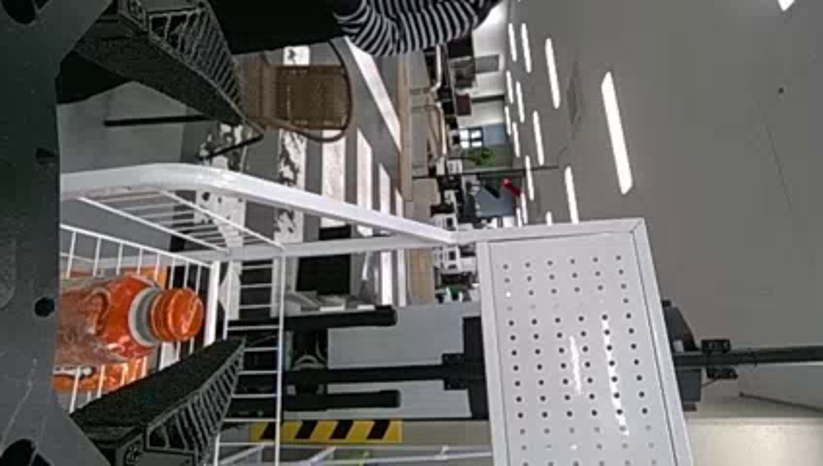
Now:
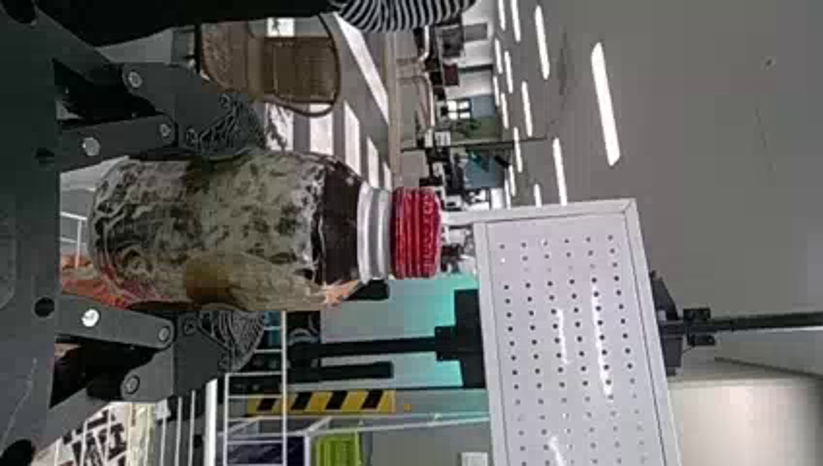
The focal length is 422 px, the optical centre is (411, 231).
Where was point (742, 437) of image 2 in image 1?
out of view
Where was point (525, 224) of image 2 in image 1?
[529, 243]
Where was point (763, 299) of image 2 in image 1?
[787, 332]
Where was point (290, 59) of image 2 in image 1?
[302, 86]
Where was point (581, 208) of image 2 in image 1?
[588, 228]
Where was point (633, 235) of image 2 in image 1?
[643, 257]
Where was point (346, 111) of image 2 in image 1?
[359, 139]
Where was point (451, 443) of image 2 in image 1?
out of view
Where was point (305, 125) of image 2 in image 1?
[318, 151]
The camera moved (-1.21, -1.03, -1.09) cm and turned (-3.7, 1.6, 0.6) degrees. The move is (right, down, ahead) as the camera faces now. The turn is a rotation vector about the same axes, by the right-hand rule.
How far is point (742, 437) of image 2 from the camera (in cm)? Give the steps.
In image 1: out of view, so can't triangulate
Depth by eye ≈ 179.8 cm
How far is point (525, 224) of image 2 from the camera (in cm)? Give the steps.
In image 1: (529, 243)
Lens distortion: small
Without the rotation = (529, 243) rotated by (3.7, -1.6, -0.6) degrees = (516, 215)
Disparity in x = 516 - 525 = -9 px, too small to triangulate
Depth by eye ≈ 50.2 cm
